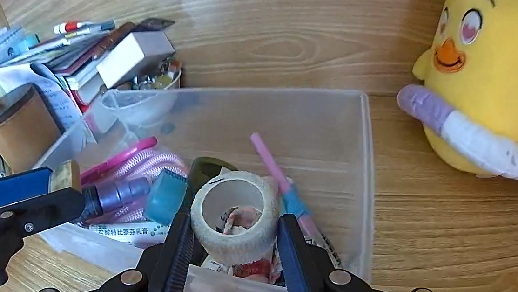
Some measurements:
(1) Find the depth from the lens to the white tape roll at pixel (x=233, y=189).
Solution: 5.1 inches, roughly.
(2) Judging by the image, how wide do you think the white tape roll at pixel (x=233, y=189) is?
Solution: Around 1.4 inches across.
